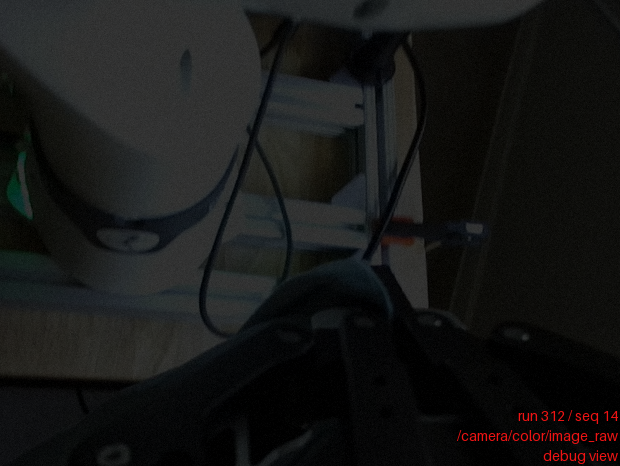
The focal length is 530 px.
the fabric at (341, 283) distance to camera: 15.8 cm
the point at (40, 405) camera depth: 106.2 cm
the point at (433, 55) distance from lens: 151.1 cm
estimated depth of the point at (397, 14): 16.9 cm
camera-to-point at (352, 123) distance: 53.9 cm
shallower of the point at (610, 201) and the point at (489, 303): the point at (610, 201)
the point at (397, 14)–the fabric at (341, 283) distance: 8.6 cm
